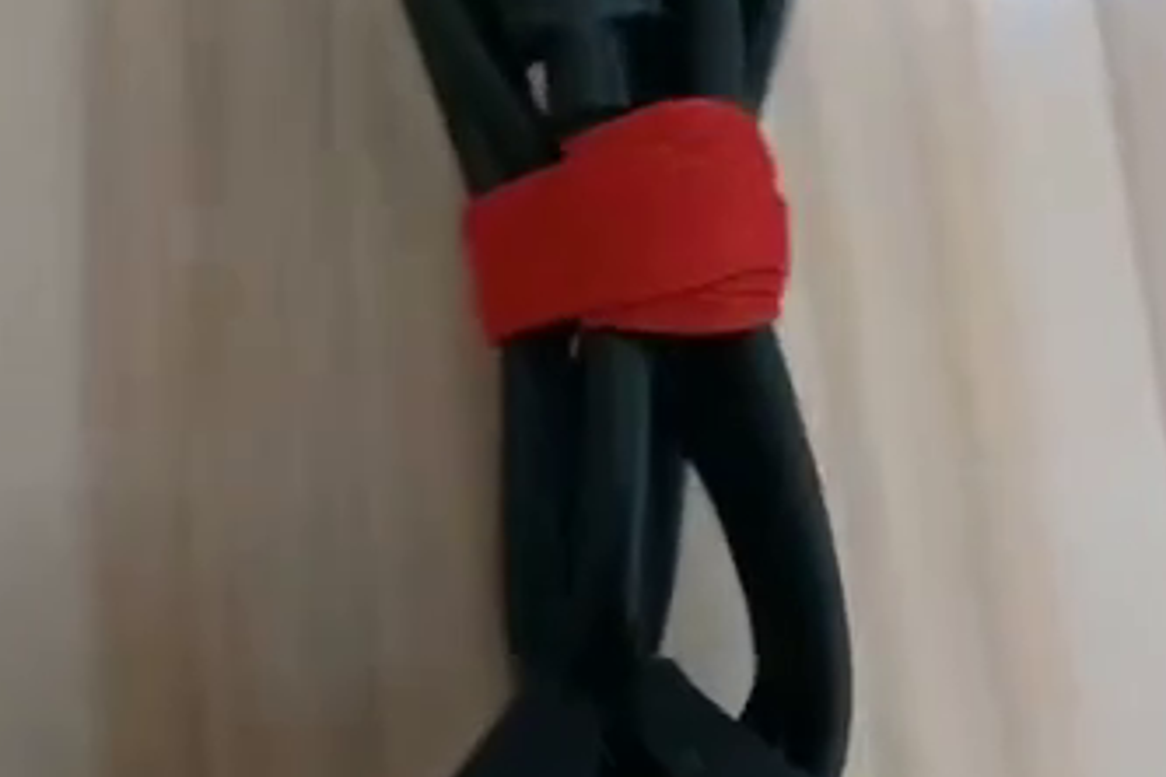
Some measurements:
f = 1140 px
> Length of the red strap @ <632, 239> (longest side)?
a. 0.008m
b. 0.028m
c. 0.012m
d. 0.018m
b. 0.028m
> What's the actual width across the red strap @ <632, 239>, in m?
0.018m.
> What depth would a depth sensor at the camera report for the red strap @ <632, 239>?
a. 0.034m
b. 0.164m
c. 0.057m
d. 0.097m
d. 0.097m
